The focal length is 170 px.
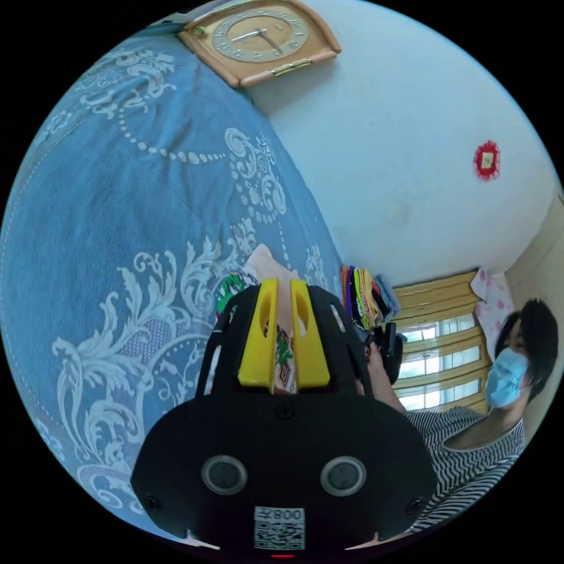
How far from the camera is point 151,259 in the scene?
0.505 feet

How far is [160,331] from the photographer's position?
151mm

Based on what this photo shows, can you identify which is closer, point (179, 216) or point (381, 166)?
point (179, 216)

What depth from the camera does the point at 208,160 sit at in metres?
0.24

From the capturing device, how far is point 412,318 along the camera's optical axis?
1.85 metres

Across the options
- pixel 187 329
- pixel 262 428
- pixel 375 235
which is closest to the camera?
pixel 262 428

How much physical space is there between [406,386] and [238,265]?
2.53m

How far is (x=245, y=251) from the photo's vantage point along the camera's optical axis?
31.6 cm

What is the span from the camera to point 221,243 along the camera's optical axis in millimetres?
260

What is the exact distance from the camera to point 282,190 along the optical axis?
0.53 meters

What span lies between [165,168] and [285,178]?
0.51m

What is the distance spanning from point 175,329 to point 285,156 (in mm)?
798

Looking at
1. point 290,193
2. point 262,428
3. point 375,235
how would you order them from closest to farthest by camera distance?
point 262,428 → point 290,193 → point 375,235

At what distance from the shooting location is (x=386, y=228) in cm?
114.6

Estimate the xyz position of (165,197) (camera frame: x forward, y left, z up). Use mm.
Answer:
(170, 161, 120)

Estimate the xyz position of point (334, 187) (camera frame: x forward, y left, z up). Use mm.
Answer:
(860, -300, 589)

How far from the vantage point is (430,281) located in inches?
73.73

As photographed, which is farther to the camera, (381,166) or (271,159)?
(381,166)

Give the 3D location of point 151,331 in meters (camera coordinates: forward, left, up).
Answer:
(0.142, 0.145, -0.049)

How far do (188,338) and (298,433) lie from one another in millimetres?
190

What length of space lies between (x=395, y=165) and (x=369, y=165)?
15.7cm

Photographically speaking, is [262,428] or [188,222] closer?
[262,428]

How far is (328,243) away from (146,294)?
1.08 m
